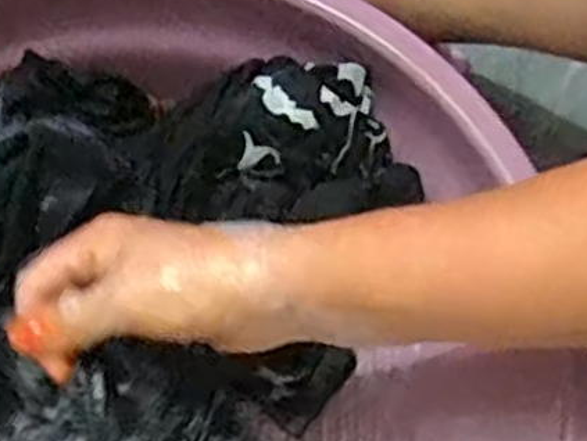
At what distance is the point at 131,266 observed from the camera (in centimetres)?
39.5

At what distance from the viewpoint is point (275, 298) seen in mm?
386

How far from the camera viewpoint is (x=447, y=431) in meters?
0.486

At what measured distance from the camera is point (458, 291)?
38.0 centimetres

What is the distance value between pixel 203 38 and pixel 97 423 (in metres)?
0.249

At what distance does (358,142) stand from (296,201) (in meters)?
0.047

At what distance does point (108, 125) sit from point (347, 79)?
5.21 inches

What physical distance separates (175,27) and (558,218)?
0.944 ft

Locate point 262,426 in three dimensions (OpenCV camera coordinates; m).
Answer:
(-0.017, 0.114, 0.522)

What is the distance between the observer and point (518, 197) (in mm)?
381

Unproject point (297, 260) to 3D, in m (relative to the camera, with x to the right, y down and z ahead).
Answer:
(0.002, 0.016, 0.383)

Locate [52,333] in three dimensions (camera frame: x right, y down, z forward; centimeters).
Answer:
(-10.3, 4.8, 40.4)

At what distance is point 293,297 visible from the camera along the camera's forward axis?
38.7 centimetres

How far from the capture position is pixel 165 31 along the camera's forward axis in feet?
1.879

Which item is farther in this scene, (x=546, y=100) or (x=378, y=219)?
(x=546, y=100)

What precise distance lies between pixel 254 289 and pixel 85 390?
97 mm

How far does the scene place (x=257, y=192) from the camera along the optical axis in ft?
1.688

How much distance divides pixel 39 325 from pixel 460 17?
0.962ft

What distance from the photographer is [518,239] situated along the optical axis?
371mm
